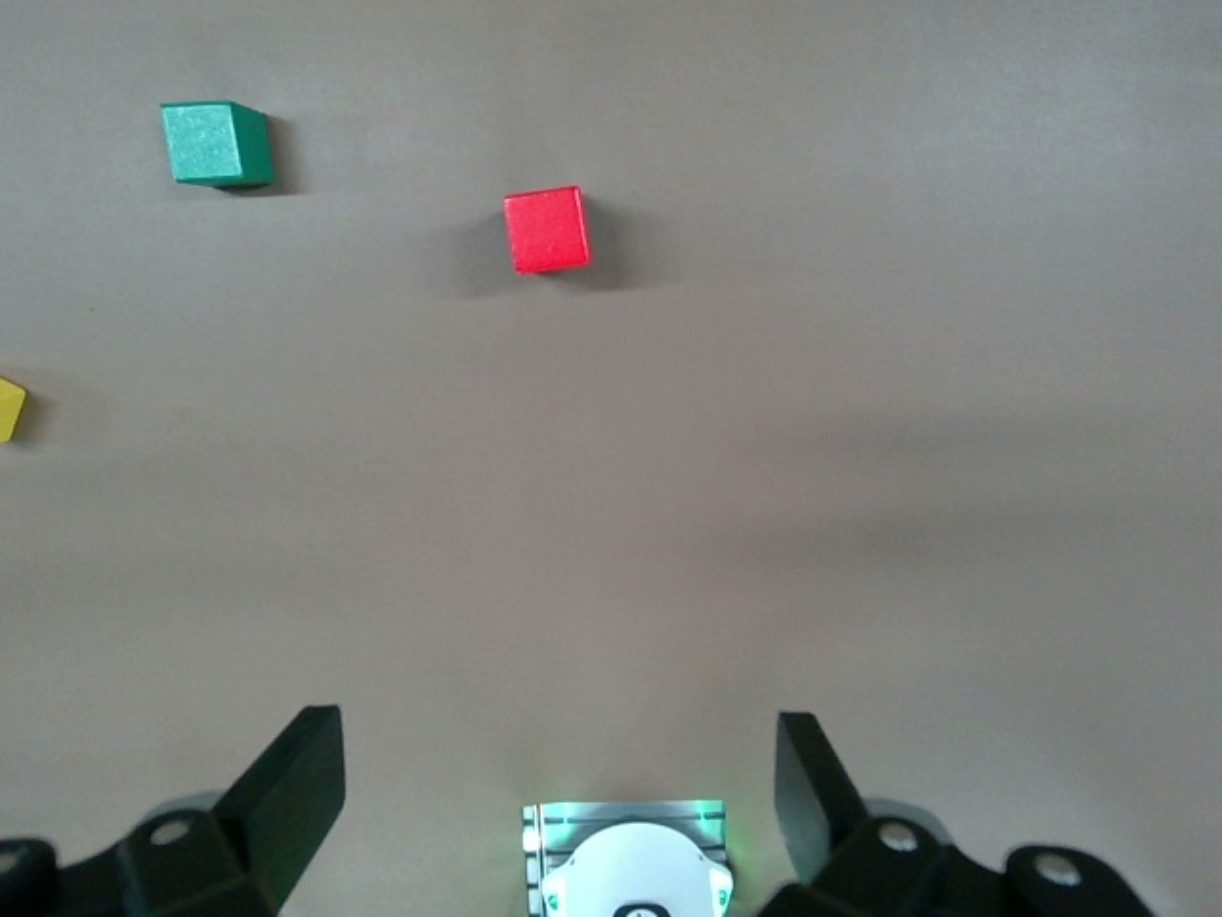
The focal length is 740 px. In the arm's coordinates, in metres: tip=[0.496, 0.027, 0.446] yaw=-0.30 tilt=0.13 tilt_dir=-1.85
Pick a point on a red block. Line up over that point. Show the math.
Red block: pixel (545, 220)
Going straight down, the gripper lands at: (594, 397)
Error right in the picture ≈ -0.029 m
Error up in the picture ≈ 0.131 m
Picture right, in the arm's axes = (cos(yaw), sin(yaw)) = (cos(-0.30), sin(-0.30)) = (0.955, -0.296)
Picture up, in the arm's axes = (-sin(yaw), cos(yaw)) = (0.296, 0.955)
Move = error right * picture right + error up * picture up = -0.029 * (0.955, -0.296) + 0.131 * (0.296, 0.955) = (0.011, 0.134) m
Goal = tip + move = (0.496, 0.027) + (0.011, 0.134) = (0.507, 0.161) m
Distance to move = sqrt(0.011^2 + 0.134^2) = 0.134 m
Lined up to begin with (within 0.02 m)? 0.134 >= 0.02, so no
